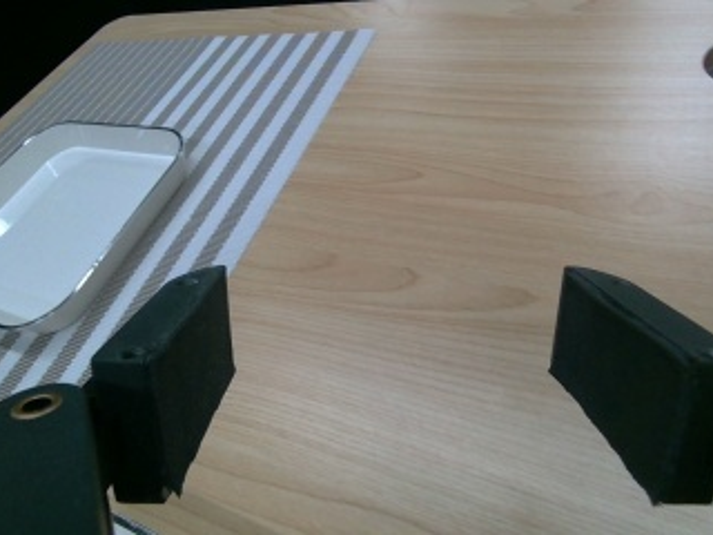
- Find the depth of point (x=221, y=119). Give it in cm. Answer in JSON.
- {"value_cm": 33.5}
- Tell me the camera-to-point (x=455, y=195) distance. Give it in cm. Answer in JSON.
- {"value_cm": 24.1}
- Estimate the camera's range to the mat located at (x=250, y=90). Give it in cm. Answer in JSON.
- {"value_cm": 34.9}
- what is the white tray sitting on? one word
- Mat
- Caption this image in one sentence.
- A robot gripper's two dark jaws are open over a light wood-grain table, with a white tray on a striped mat at the left.
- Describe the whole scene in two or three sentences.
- A light wood-grain tabletop fills most of the view, with a grey and white striped mat on the left holding a shallow white tray with a dark rim. The gripper's dark jaws are spread apart in the foreground, with bare table between them. The area beyond the table at the top left is black.
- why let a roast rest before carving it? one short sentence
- Resting helps the meat hold on to its juices when it's cut.
